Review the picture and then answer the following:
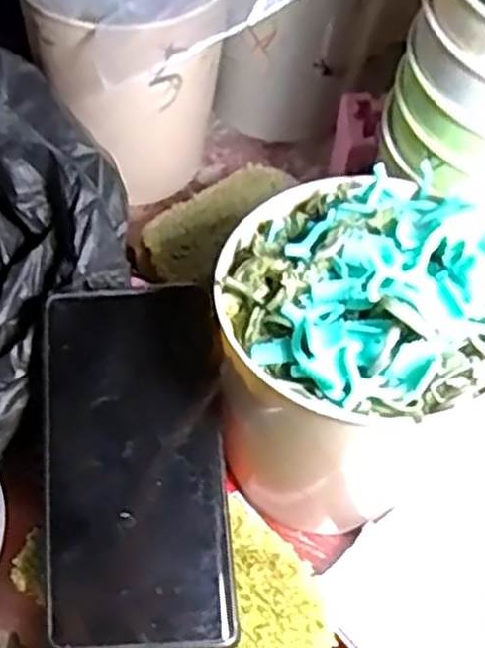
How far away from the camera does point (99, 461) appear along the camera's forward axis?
308 mm

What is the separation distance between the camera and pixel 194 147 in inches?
19.12

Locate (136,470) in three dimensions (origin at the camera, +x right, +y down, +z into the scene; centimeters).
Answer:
(-4.4, 6.1, 30.9)

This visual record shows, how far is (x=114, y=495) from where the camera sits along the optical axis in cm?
30.2

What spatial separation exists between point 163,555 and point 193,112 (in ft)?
0.883

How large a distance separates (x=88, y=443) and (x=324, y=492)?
4.55 inches

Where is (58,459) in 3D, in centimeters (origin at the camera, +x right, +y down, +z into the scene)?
(-7.7, 5.6, 30.6)

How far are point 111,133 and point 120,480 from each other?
0.217m

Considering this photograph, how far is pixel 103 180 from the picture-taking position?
0.402 metres

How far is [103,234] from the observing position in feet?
1.182

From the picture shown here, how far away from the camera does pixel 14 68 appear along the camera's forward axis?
0.412m

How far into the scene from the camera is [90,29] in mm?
395

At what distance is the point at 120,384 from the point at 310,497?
0.106 meters

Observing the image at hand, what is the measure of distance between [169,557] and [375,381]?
0.104 m

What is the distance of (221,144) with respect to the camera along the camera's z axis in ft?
1.754

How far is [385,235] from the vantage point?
288 mm

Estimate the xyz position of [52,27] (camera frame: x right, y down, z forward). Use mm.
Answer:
(-96, -143, 401)

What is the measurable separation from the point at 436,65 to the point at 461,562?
0.210 m
